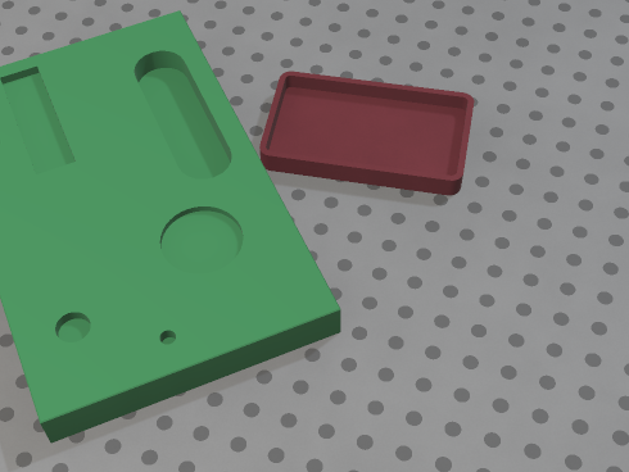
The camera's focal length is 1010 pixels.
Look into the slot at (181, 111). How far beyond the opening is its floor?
0.5 in
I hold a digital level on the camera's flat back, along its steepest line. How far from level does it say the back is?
36 degrees
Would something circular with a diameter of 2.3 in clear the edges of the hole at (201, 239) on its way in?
no
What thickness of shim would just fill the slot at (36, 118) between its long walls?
0.8 in
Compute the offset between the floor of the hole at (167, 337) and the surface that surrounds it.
0.2 in
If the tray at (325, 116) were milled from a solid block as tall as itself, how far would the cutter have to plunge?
0.3 in
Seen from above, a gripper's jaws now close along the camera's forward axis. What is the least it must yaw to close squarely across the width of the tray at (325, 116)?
11 degrees
